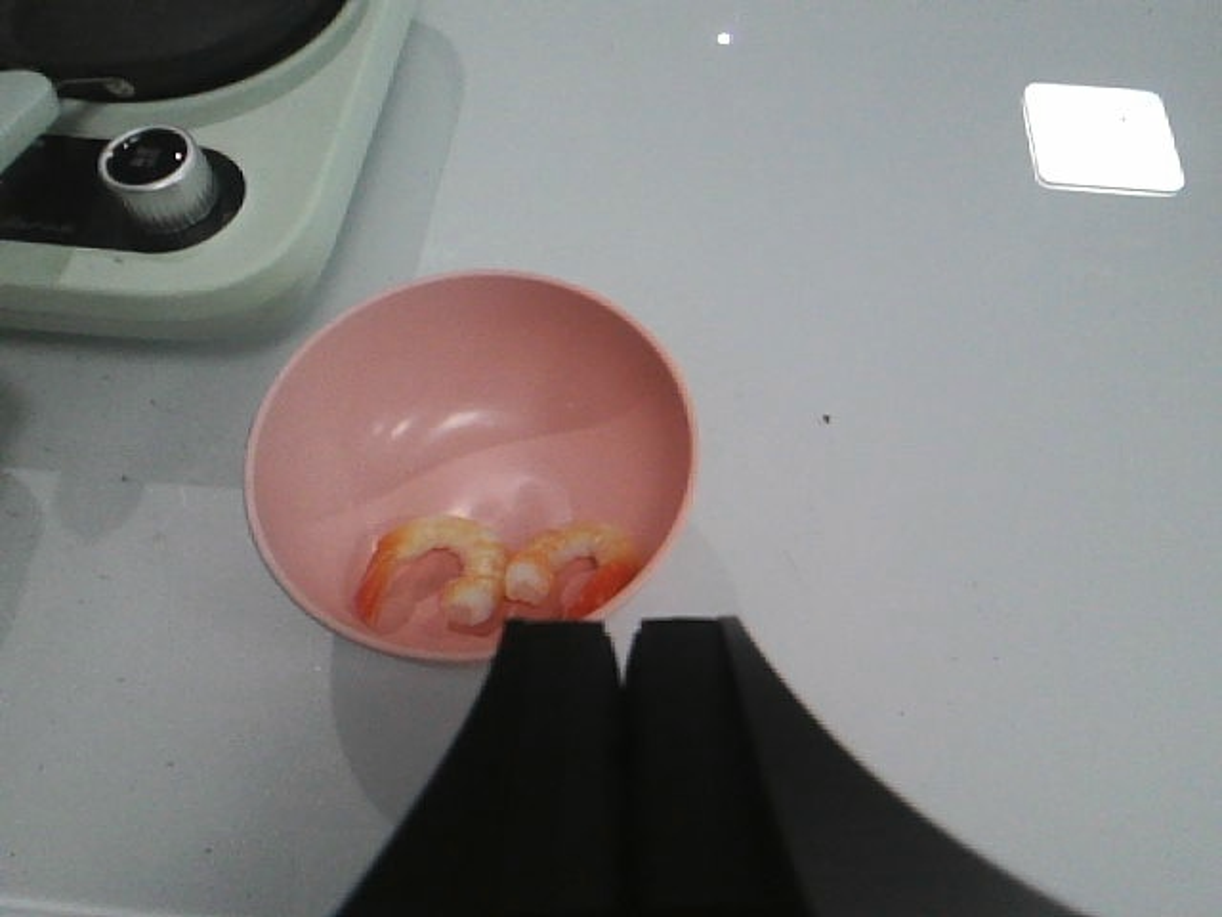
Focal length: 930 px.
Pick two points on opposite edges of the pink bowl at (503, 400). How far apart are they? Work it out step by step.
True size ~ 13.2 cm
Edges: (254, 537), (683, 389)
Size in pixels = sqrt((683 - 254)**2 + (537 - 389)**2) = 454 px
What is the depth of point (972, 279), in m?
0.390
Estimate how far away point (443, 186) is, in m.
0.415
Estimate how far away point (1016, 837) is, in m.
0.276
